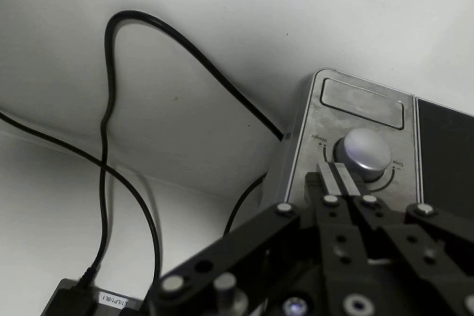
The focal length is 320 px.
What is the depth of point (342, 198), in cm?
13.3
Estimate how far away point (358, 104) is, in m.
0.224
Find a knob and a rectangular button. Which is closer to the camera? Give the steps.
Knob: at (363, 153), depth ~ 18.8 cm
Rectangular button: at (344, 97), depth ~ 22.6 cm
Comparison: 18.8 < 22.6
Closer to the camera: knob
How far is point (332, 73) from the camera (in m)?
0.237
